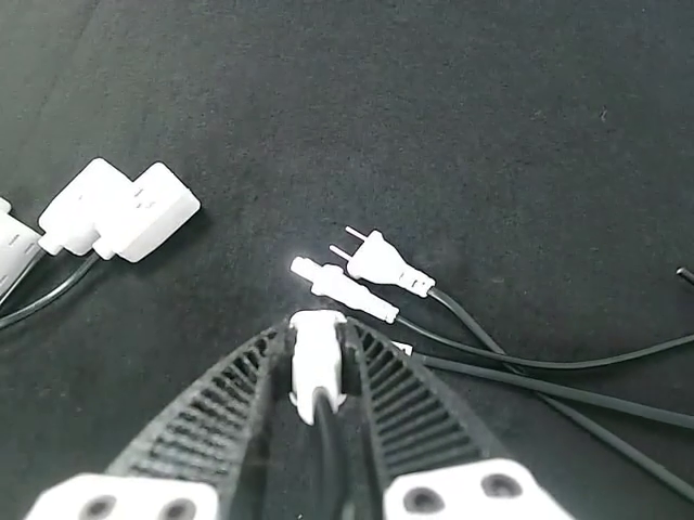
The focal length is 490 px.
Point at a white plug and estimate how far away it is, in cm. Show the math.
Pixel: (329, 278)
Opposite edges: (291, 266), (396, 307)
Apparent size = √((396 − 291)² + (307 − 266)²) = 113 px
True size ≈ 5.2 cm
Distance from the camera = focal length × true size ÷ apparent size = 490 × 5.2 ÷ 113 = 22.5 cm
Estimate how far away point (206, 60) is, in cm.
27.7
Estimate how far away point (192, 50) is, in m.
0.281
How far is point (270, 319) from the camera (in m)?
0.224
